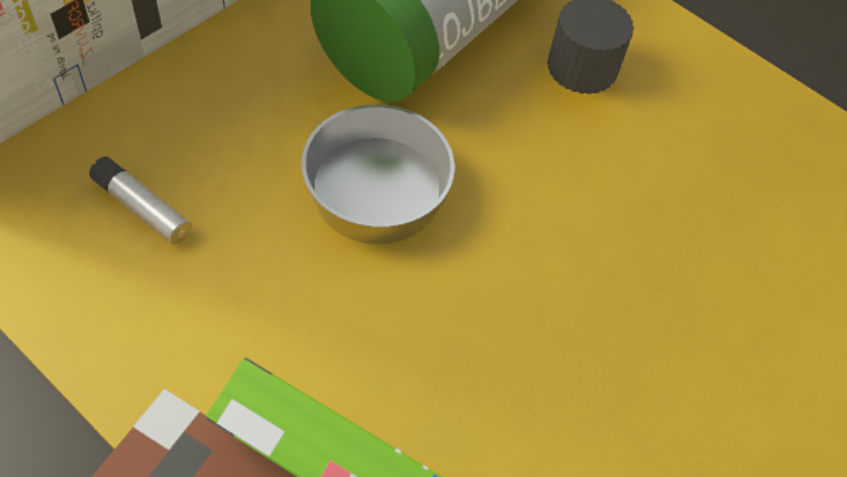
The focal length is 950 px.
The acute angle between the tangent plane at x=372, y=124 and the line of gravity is 12°.
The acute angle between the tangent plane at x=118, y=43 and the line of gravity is 0°.
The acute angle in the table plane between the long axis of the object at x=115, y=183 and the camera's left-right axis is 39°.
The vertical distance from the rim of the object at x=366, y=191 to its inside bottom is 1.5cm.
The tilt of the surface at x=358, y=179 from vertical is 90°.
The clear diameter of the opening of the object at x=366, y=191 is 5.4cm.
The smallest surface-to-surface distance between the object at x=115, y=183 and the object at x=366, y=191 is 4.4cm.
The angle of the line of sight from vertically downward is 33°.
